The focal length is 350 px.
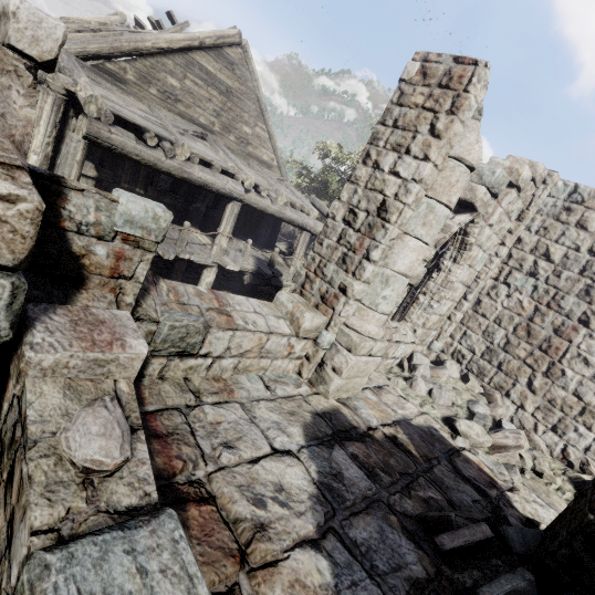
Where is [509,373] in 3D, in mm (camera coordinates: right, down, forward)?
(5348, 1930, 9111)

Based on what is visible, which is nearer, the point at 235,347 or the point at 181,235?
the point at 235,347

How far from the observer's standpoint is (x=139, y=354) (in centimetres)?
262

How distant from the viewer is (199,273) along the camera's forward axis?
14115 mm

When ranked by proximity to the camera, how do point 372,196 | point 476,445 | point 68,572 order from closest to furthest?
point 68,572
point 372,196
point 476,445

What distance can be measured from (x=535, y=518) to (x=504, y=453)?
1.48 metres

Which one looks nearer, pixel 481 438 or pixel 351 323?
pixel 351 323

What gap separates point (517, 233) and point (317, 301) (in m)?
6.27

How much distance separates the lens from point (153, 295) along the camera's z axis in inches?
164

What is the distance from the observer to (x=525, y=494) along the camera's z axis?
6519mm

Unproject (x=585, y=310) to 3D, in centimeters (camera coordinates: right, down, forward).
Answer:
(657, 30, 833)

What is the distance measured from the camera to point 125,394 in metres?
2.57

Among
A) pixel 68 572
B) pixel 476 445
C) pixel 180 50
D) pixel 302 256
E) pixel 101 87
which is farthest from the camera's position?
pixel 302 256

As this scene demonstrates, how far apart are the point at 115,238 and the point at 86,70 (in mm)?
8349

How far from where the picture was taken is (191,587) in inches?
69.9

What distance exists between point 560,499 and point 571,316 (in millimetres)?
3988

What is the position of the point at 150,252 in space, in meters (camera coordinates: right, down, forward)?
(-1.35, -0.41, 3.22)

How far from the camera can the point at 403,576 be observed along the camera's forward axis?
3478mm

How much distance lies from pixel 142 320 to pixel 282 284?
979 cm

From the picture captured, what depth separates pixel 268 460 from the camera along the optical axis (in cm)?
402

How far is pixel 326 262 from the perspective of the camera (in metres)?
6.24

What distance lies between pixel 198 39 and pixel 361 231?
8528 mm

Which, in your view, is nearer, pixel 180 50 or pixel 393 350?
pixel 393 350
